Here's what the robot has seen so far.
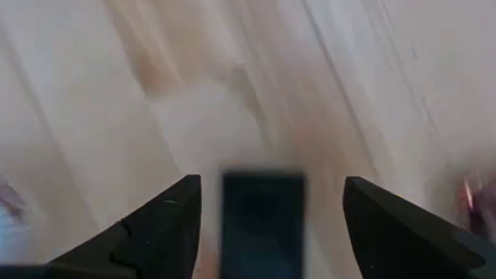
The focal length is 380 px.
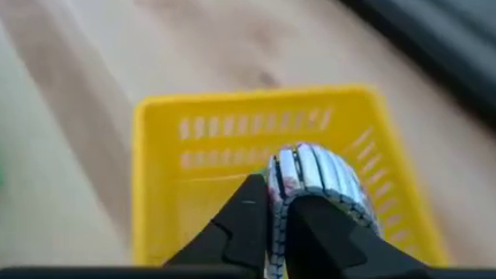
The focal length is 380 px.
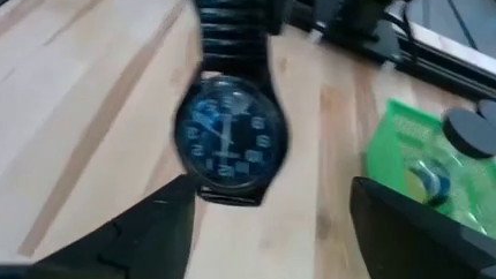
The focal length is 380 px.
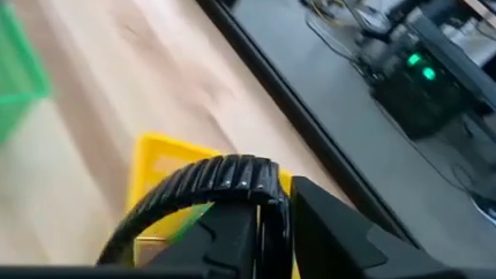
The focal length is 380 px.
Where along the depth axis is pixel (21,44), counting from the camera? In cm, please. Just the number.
20.9
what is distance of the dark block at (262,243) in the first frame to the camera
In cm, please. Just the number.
15.1
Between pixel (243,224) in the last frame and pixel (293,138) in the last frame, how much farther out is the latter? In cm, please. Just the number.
32.2
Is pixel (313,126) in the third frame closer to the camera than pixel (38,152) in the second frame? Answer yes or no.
No.
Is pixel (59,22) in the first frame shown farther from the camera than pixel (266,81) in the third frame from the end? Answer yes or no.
No.
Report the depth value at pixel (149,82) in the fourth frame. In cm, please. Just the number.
33.2
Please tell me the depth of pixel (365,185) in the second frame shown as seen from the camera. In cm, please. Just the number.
18.3
